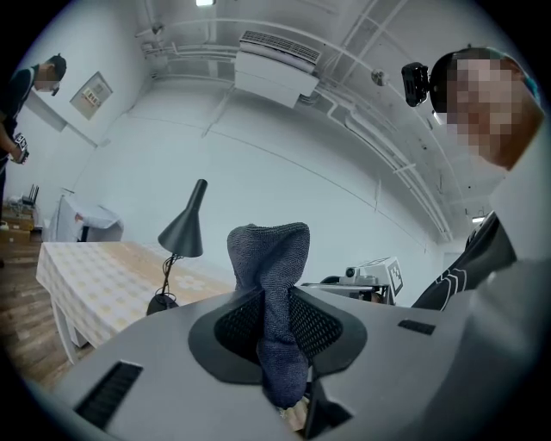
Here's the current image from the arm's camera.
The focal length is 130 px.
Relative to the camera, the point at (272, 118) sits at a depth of 5 ft.
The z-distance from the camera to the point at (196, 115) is 4 ft.
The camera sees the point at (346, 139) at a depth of 6 ft.
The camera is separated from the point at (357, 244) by 5 ft.
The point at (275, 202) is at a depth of 5 ft.
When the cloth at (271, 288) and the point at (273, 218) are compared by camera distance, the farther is the point at (273, 218).
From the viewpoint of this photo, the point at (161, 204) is 4 ft away.
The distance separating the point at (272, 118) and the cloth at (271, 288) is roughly 7 ft.
